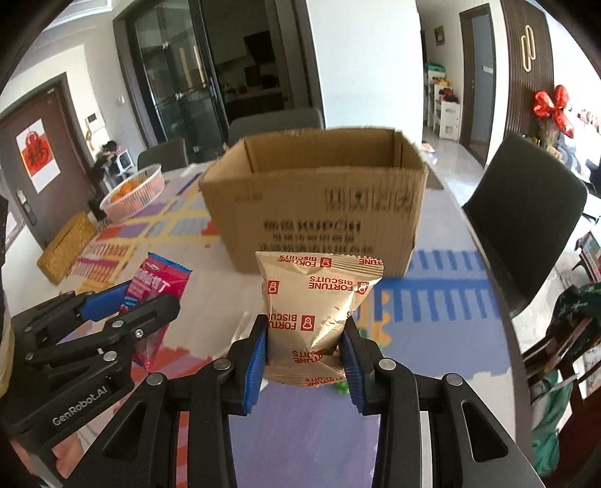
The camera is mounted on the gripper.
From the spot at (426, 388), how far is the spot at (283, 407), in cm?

~17.2 cm

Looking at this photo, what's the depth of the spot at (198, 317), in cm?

~28.1 cm

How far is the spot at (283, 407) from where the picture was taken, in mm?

~192 mm

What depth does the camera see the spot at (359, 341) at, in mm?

~91 mm

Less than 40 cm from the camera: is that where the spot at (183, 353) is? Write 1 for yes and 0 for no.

1

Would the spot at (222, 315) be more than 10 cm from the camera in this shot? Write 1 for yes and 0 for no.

1

